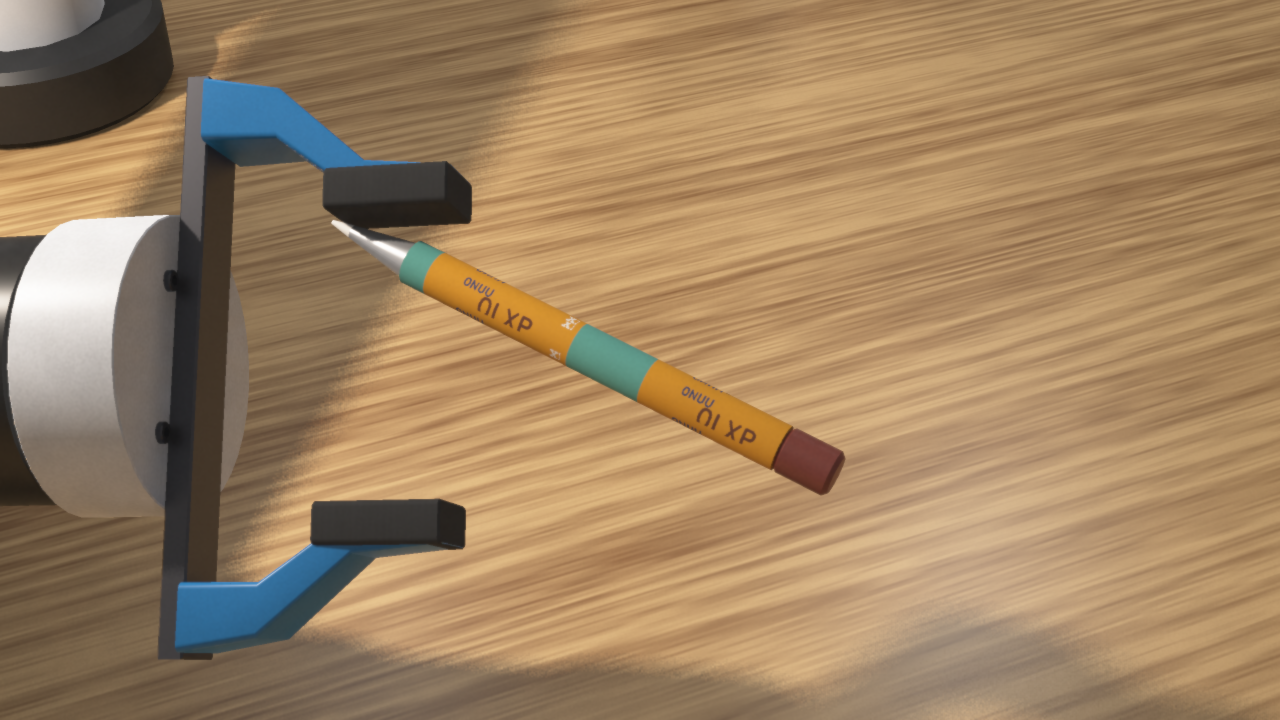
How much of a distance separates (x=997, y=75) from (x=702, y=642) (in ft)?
1.23

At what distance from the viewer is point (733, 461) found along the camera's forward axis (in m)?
0.54

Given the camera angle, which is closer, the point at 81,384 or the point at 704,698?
the point at 81,384

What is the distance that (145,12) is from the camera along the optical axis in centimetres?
73.2

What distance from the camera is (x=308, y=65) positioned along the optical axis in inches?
30.17

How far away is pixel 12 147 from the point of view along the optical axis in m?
0.71

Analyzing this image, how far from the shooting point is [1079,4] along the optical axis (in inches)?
31.83

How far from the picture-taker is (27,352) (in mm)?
347

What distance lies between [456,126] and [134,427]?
38.6 centimetres

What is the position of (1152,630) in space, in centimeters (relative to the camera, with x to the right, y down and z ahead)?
(14.7, 7.8, 47.7)

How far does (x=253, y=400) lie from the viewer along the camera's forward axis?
0.57 m

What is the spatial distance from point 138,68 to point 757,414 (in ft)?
1.53

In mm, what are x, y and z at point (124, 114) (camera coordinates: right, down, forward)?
(-224, -106, 721)

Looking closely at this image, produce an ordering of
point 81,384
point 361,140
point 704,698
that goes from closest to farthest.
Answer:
point 81,384, point 704,698, point 361,140

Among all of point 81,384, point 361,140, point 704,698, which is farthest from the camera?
point 361,140

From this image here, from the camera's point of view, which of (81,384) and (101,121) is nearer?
(81,384)

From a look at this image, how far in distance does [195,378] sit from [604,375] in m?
0.09

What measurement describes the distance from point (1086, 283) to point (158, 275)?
371mm

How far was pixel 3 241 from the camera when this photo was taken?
0.37 meters

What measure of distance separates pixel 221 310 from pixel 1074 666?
0.830 feet

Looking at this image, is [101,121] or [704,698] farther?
[101,121]

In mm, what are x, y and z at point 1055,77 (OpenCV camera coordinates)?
(187, -127, 748)

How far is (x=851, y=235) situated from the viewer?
2.117 feet
